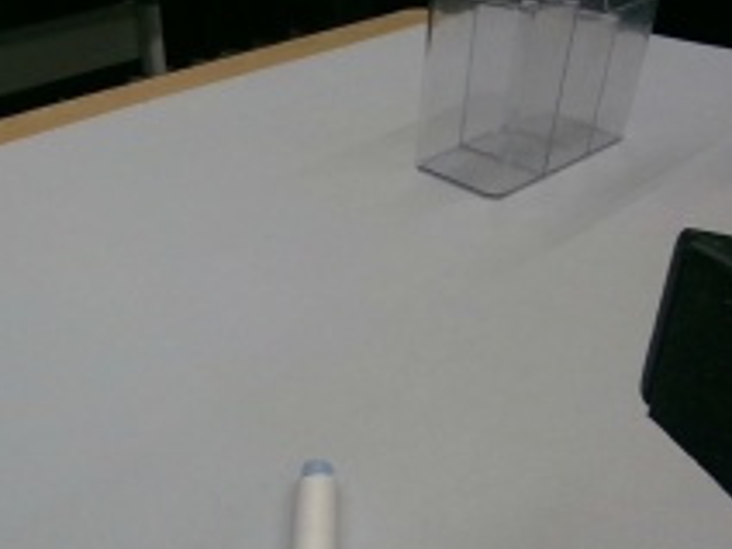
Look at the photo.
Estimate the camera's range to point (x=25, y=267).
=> About 13.6 inches
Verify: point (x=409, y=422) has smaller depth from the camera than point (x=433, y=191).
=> Yes
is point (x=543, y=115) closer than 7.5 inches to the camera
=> No
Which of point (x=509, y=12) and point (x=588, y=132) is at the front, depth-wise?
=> Point (x=509, y=12)
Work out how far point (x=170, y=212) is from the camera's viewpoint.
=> About 15.7 inches
